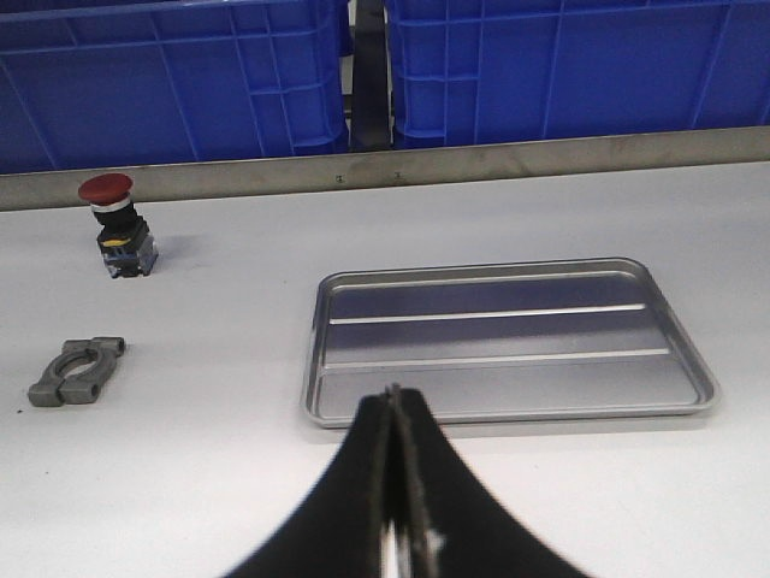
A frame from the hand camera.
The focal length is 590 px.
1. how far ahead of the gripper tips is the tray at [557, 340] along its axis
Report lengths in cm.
23.5 centimeters
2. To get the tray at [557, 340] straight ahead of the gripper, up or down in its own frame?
down
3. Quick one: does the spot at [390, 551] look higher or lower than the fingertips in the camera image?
lower
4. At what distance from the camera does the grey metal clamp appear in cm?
35.9 centimeters
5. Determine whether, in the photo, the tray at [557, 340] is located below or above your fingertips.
above
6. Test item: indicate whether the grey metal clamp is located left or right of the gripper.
left
